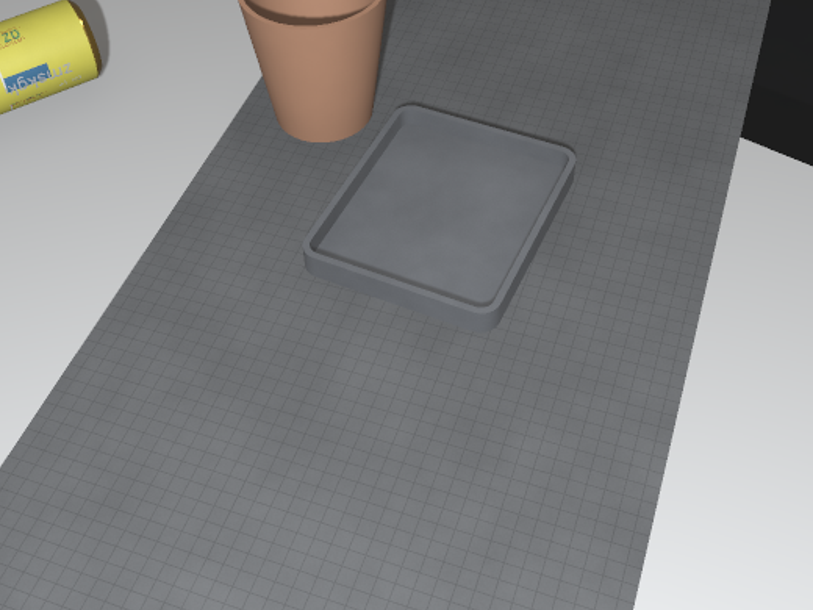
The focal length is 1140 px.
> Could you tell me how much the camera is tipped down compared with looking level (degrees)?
50
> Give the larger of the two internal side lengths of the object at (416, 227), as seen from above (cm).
13
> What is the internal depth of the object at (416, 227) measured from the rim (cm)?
1
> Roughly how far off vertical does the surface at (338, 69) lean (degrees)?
8
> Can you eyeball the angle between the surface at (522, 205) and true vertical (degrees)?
90
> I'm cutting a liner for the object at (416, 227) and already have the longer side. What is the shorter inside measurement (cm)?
10
